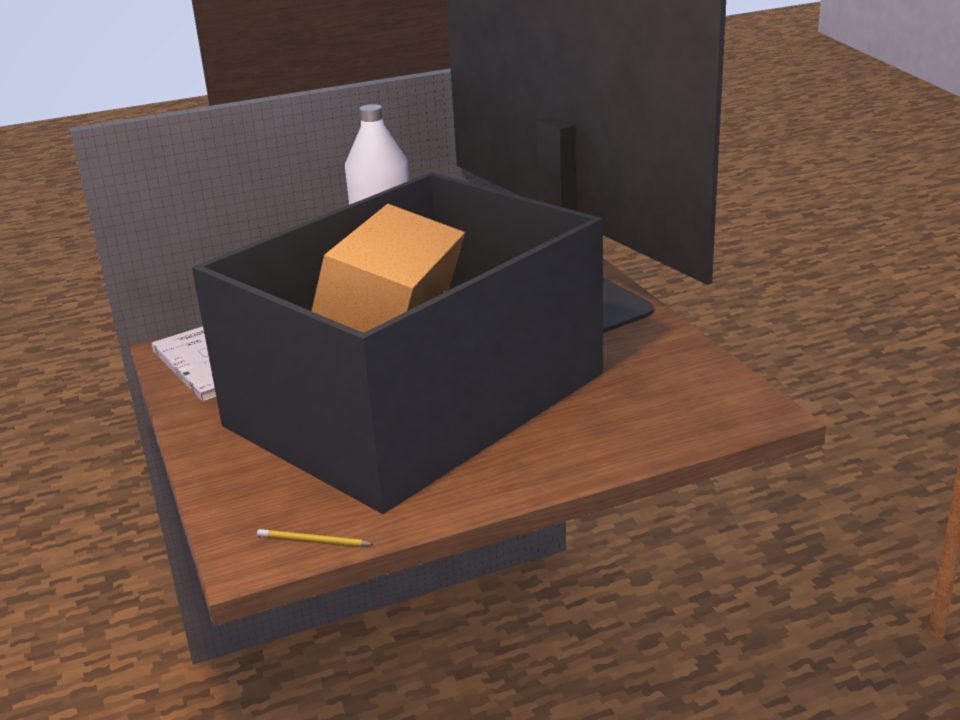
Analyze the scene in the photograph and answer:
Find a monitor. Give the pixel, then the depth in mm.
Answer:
(598, 118), 1504 mm

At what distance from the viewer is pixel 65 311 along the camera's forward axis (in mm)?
3500

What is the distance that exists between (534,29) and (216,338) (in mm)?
611

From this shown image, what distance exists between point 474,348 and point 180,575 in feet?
3.198

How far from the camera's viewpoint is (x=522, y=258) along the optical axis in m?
1.316

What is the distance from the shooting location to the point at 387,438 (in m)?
1.233

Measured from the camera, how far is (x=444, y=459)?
1.317 metres

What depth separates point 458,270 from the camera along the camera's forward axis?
1.622 metres

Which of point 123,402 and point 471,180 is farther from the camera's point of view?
point 123,402

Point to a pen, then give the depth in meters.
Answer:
(312, 538), 1.224 meters

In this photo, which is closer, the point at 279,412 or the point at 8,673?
the point at 279,412

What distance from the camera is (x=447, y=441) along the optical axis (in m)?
1.312

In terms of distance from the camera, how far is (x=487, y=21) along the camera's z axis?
1.657 meters

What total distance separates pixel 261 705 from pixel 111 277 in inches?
31.67

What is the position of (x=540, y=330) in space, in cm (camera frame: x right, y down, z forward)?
(7.3, -3.6, 138.3)

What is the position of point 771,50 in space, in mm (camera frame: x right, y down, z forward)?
(1483, -1575, 5813)

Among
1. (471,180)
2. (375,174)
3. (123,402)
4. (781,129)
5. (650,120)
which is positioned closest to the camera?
(650,120)

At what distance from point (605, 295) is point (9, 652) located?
4.416 ft

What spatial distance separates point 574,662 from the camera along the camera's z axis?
2.069 m
